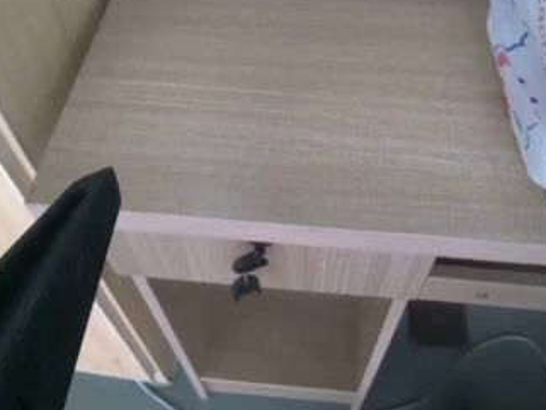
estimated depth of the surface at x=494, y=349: 1053mm.
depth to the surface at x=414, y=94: 473mm.
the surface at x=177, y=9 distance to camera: 535mm.
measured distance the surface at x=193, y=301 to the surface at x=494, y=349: 589mm.
